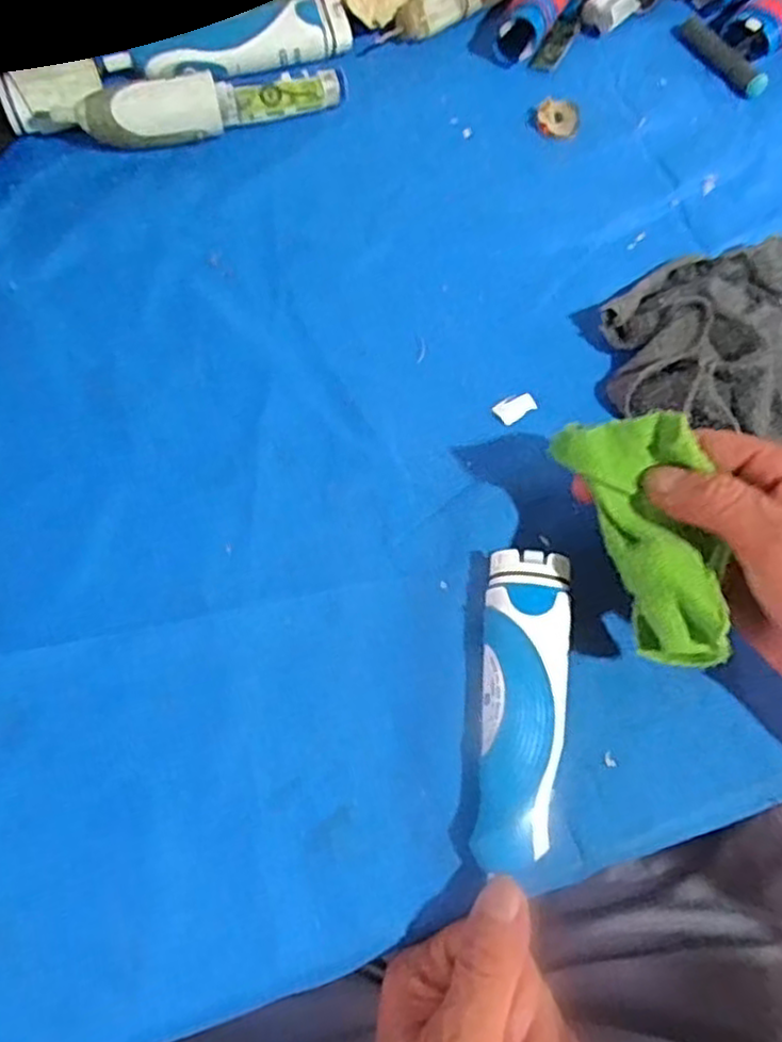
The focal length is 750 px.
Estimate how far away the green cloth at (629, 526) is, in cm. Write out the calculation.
Endpoints: (615, 420), (722, 664)
Real size: about 10.7 cm
Size in the image = sqrt((722 - 615)^2 + (664 - 420)^2) = 266 px
Depth = focal length * real size / size in the image = 750 * 10.7 / 266 = 30.2 cm
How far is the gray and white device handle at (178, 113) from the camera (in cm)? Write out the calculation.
Endpoints: (48, 121), (341, 79)
Real size: about 16.7 cm
Size in the image = sqrt((341 - 48)^2 + (121 - 79)^2) = 296 px
Depth = focal length * real size / size in the image = 750 * 16.7 / 296 = 42.3 cm
